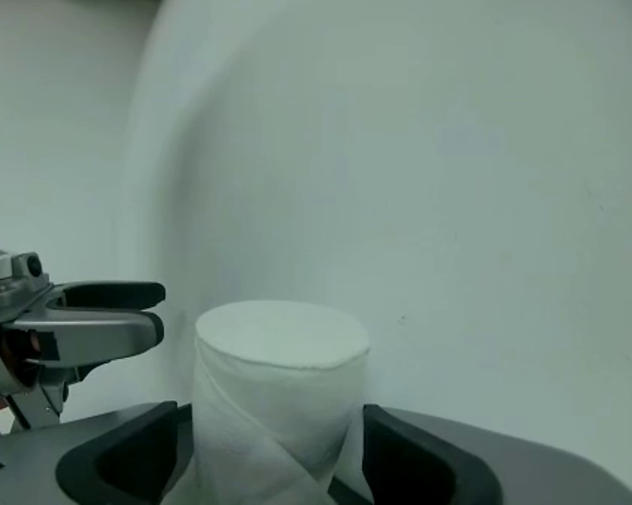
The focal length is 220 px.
the surface at x=322, y=253 vs the surface at x=391, y=259 farther	surface at x=322, y=253
estimated depth of the surface at x=340, y=249 (centimeters)	10.7
closer one (the surface at x=406, y=401, the surface at x=279, y=291)	surface at x=406, y=401
distance from camera to the surface at x=267, y=224 (centimeters)	13.9
estimated 3D distance, the surface at x=322, y=253 to the surface at x=391, y=259 (centimeters)	3.4
camera-to-surface at x=383, y=385 distance (centimeters)	8.8
